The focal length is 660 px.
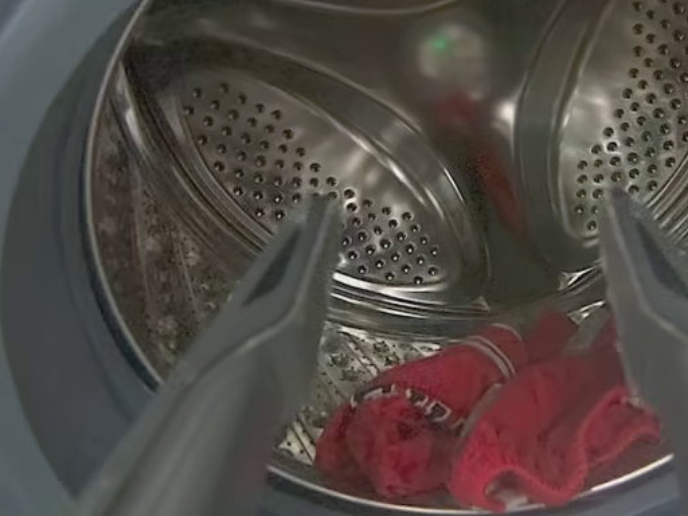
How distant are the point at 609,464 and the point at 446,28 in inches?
13.53

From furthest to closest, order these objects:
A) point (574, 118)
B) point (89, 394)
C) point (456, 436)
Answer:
1. point (574, 118)
2. point (456, 436)
3. point (89, 394)

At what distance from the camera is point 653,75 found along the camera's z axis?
52.5cm

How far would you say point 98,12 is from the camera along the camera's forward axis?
0.153m

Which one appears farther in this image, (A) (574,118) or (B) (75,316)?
(A) (574,118)

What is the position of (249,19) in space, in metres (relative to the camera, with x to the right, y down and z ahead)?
(-0.075, -0.188, 0.529)

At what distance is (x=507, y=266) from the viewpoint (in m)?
0.612

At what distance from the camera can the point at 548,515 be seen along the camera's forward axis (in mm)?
336

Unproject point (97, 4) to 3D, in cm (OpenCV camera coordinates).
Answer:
(-5.3, -5.5, 15.1)

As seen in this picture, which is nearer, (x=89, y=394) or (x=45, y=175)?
(x=45, y=175)

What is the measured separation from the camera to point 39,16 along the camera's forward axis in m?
0.153

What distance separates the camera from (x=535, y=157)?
566mm

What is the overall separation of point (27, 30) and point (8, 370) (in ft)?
0.335

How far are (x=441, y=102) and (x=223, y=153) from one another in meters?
0.195

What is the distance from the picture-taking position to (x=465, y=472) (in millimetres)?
344

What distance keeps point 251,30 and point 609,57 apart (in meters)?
0.297

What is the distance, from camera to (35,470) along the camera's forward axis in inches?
9.11

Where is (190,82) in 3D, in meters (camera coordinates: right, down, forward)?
(-0.127, -0.147, 0.577)

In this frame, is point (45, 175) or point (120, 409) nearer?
point (45, 175)

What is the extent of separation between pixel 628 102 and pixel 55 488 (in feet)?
1.627

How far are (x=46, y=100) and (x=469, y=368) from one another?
1.096 feet

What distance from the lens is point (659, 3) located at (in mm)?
494

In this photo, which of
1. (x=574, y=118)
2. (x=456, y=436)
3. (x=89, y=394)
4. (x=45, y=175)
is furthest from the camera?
(x=574, y=118)
